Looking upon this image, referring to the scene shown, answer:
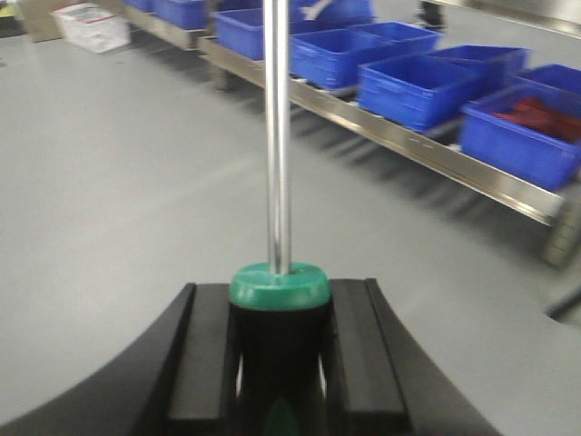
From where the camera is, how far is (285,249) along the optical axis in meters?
0.109

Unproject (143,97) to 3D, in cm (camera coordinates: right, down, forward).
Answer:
(-80.9, -60.0, 266.8)

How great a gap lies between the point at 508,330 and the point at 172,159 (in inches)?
61.21

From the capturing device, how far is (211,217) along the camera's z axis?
1.820 meters

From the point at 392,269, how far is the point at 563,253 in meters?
0.555

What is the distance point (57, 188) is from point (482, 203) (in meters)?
1.810

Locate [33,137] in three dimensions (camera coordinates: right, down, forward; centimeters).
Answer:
(-127.2, -31.6, 232.8)

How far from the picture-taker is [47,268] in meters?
1.618

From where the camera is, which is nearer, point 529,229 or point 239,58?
point 529,229

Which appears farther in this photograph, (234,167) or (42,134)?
(42,134)

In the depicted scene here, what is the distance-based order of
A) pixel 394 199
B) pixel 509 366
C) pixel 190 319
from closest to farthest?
pixel 190 319, pixel 509 366, pixel 394 199

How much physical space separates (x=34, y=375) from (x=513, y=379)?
1353 mm

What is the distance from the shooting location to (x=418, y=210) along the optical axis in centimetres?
183.4

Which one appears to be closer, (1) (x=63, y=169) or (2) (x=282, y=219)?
(2) (x=282, y=219)

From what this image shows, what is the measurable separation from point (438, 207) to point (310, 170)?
1.898 feet

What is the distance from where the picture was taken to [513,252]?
1637 millimetres

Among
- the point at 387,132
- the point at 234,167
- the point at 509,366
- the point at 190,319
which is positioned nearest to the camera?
the point at 190,319

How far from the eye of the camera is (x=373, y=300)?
10.9 centimetres

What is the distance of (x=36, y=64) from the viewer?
10.142ft

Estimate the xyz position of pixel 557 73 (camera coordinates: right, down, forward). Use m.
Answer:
(1.131, -0.514, 1.849)

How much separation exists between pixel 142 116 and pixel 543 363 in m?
2.136

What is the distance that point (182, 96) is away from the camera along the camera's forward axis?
267.3 cm

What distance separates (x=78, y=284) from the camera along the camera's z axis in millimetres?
1558
